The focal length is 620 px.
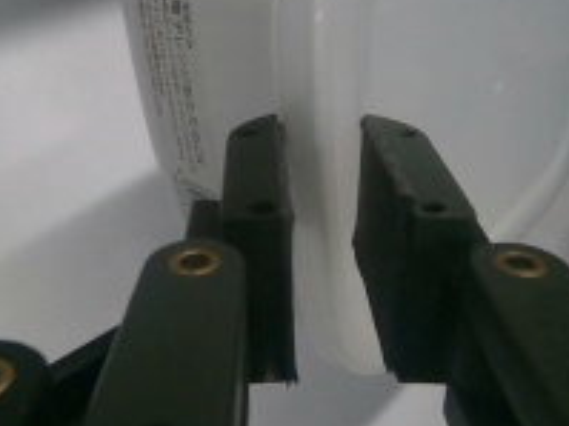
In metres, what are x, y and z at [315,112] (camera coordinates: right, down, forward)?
(0.005, -0.017, 0.107)

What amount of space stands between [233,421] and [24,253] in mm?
137

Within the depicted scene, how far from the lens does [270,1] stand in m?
0.11

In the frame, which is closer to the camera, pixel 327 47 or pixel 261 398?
pixel 327 47

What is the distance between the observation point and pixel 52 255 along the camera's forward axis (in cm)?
17.5

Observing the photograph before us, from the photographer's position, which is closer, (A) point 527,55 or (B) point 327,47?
(B) point 327,47

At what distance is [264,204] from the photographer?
86mm

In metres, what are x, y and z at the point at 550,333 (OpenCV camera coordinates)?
(0.027, 0.012, 0.064)

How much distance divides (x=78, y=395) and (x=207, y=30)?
82 mm

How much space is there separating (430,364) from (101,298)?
11.3 centimetres

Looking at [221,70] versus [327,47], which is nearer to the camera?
[327,47]

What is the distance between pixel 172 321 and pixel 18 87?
0.16 m

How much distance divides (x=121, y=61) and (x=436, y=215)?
0.17 meters

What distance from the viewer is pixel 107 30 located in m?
0.22

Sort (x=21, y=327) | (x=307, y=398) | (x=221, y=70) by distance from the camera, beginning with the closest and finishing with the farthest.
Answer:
(x=221, y=70), (x=21, y=327), (x=307, y=398)

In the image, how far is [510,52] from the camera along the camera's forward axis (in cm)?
16.4

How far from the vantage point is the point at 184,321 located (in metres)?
0.06

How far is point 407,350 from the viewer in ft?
0.29

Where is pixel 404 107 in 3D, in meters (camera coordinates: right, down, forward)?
(0.027, -0.024, 0.142)

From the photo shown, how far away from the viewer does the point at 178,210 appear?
18.8 cm

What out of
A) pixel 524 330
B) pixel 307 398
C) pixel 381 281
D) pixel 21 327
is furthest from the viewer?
pixel 307 398

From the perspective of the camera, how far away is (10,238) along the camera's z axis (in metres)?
0.17

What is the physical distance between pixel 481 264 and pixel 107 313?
125 mm
